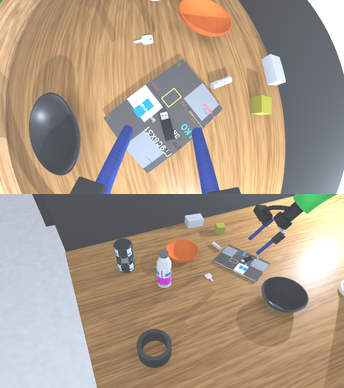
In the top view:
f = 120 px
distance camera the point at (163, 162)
around 205 mm
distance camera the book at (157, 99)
around 215 mm
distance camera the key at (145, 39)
around 240 mm
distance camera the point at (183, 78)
around 229 mm
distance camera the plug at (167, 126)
around 200 mm
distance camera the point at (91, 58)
around 221 mm
